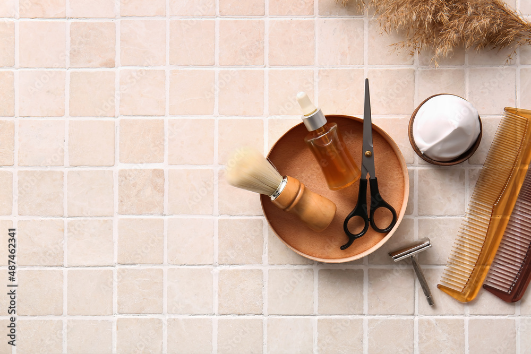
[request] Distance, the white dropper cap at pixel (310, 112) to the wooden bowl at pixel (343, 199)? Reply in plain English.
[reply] 10.1 centimeters
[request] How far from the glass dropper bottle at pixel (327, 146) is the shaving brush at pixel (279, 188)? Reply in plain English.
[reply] Straight line: 6.0 centimeters.
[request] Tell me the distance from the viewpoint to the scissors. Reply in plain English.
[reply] I'd say 43.1 centimeters.
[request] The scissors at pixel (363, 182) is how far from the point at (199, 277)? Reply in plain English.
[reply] That's roughly 19.6 centimeters.
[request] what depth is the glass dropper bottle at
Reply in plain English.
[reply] About 42.1 centimeters.
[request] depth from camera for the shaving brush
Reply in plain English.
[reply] 41.9 centimeters or so.
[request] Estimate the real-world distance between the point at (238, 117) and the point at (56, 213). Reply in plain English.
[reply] Estimated: 21.7 centimeters.
